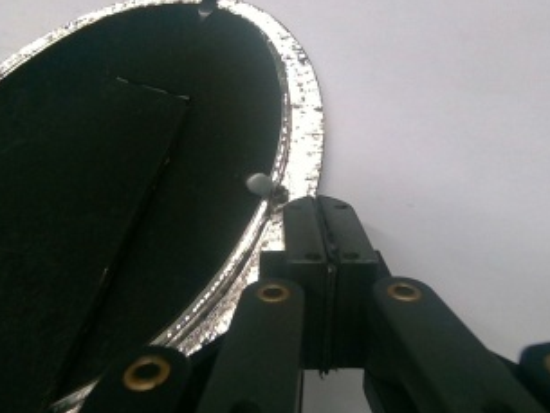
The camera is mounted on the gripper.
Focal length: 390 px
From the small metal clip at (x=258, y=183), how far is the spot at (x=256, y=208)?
0.7 centimetres

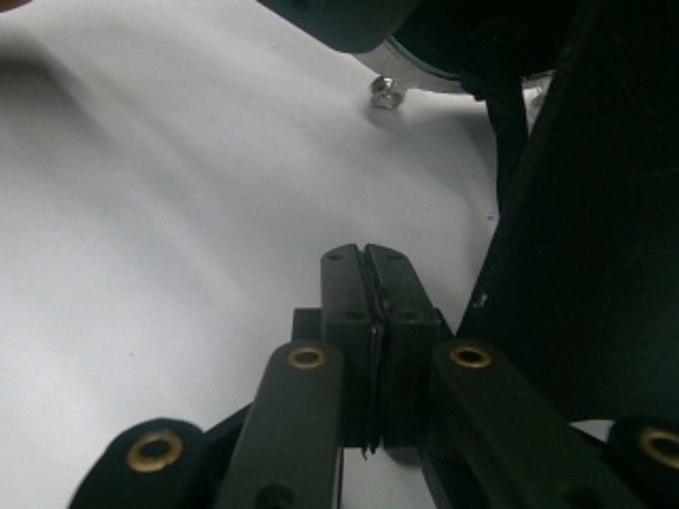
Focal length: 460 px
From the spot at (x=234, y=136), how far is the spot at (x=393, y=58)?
5.6 centimetres

